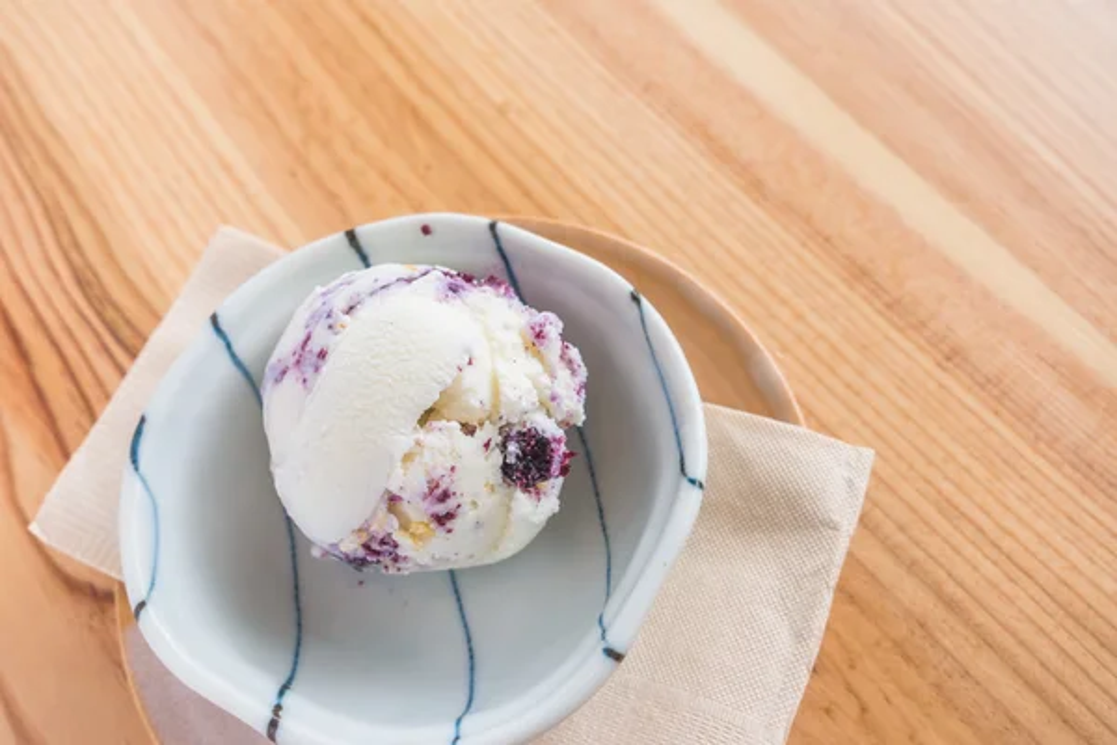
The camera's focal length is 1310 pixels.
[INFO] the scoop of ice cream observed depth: 10.0 inches.
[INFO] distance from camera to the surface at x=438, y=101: 13.7 inches.
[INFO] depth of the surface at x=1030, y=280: 12.9 inches.
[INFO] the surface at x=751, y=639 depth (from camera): 10.4 inches.
